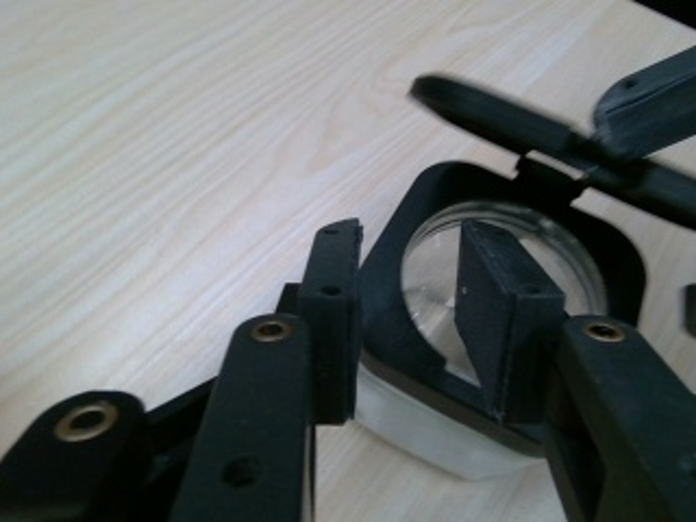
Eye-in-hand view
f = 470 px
<question>Between the surface at (512, 207) and the surface at (579, 494), which is nearer the lens?</question>
<answer>the surface at (579, 494)</answer>
<question>The surface at (507, 216) or the surface at (566, 118): which one is farther away from the camera?</question>
<answer>the surface at (566, 118)</answer>
<question>The surface at (518, 196) and the surface at (5, 442): which of them is farther from the lens?</question>
<answer>the surface at (5, 442)</answer>
<question>Is the surface at (25, 388) in excess of 3 inches from the lens?</question>
<answer>yes</answer>
